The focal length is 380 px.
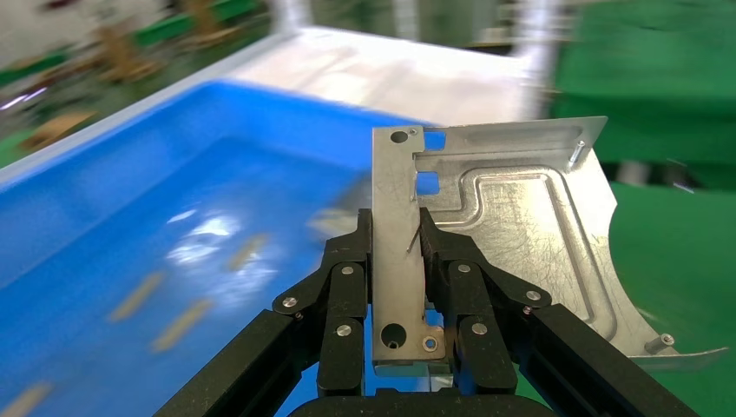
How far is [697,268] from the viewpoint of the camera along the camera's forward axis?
58.0 centimetres

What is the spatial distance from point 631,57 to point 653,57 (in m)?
0.062

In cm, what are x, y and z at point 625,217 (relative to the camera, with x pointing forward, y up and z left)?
(69.0, -0.8, -47.2)

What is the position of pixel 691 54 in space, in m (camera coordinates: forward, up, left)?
(1.241, 0.527, -1.068)

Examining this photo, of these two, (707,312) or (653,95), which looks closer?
(707,312)

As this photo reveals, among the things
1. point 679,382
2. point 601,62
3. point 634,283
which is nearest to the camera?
point 679,382

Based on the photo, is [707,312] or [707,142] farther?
[707,142]

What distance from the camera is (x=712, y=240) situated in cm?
61.9

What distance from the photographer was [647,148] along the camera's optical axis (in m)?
1.164

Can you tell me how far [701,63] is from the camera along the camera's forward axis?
3.869ft

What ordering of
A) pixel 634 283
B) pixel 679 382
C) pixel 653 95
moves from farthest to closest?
1. pixel 653 95
2. pixel 634 283
3. pixel 679 382

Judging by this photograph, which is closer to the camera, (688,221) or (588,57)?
(688,221)

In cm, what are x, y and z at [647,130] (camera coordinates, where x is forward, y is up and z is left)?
(113.8, 25.1, -84.6)

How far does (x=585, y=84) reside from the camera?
1.187 meters

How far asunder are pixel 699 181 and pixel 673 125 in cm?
20.5

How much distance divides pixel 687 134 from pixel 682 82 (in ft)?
0.503

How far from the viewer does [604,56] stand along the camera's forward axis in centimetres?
134.0

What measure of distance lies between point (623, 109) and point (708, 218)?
59.7 centimetres

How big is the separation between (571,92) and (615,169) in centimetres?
30.2

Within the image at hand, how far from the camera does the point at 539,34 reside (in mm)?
575

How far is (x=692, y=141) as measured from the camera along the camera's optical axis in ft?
3.624

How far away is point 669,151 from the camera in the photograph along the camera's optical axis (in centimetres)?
114.5

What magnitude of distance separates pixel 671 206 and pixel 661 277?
0.638ft
